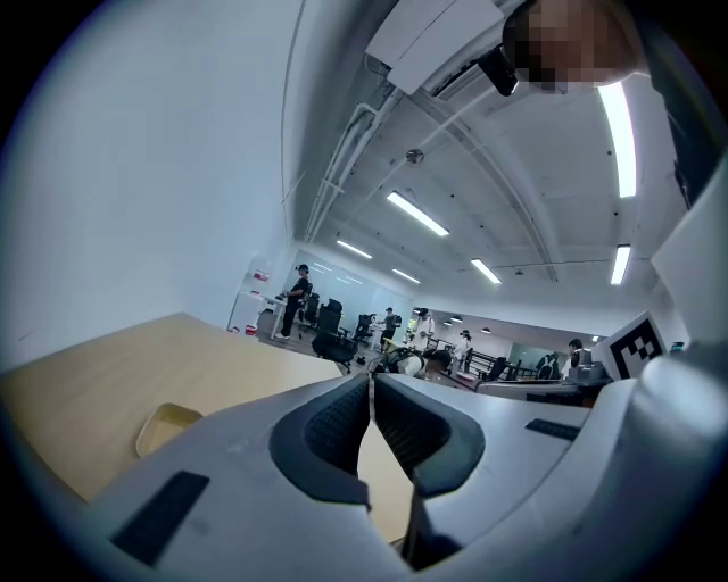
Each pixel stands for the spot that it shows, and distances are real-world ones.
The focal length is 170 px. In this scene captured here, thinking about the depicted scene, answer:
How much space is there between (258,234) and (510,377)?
5379 millimetres

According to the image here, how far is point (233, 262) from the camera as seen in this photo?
1.241 m

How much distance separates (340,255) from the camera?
470.8 centimetres

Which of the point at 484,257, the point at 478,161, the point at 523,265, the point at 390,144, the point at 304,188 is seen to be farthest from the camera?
the point at 484,257

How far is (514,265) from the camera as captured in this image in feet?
11.041

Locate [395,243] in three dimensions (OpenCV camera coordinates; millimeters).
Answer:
(858, -1382, 4973)

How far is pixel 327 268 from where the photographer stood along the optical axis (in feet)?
15.142

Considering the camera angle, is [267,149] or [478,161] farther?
[478,161]

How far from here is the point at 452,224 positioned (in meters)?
3.247

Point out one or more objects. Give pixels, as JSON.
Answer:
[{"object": "yellow container", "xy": [165, 426]}]

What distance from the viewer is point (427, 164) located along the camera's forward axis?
2138 millimetres

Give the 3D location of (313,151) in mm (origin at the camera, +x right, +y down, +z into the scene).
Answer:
(-705, -1843, 1864)

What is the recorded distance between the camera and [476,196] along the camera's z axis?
89.65 inches

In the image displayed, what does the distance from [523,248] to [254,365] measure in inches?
172.43

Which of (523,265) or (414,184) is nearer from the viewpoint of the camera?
(414,184)

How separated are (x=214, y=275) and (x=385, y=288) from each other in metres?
4.228

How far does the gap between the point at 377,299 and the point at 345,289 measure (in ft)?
3.084

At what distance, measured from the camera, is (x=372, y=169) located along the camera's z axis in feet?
8.806
